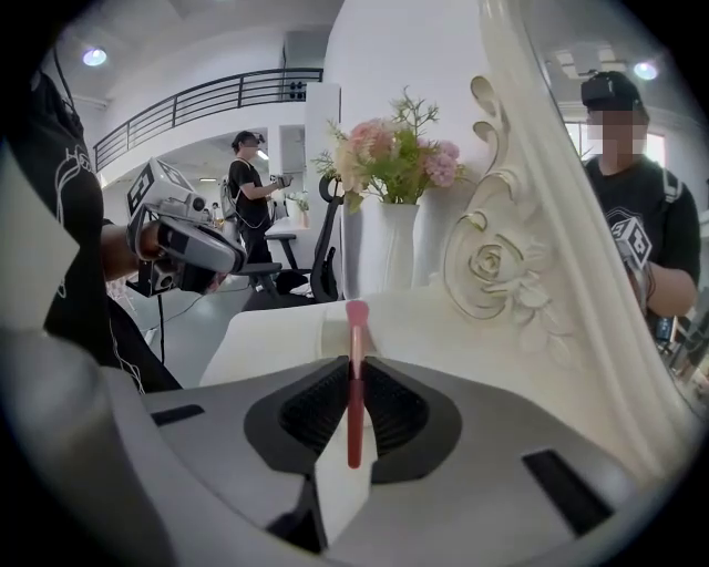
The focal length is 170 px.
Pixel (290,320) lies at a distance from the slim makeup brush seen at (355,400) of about 11.4 inches.
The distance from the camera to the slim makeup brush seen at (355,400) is 3.9 inches.
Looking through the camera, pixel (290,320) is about 13.8 inches away.
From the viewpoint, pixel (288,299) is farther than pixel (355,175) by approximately 30.0 inches.
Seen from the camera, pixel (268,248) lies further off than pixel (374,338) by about 43.5 inches.
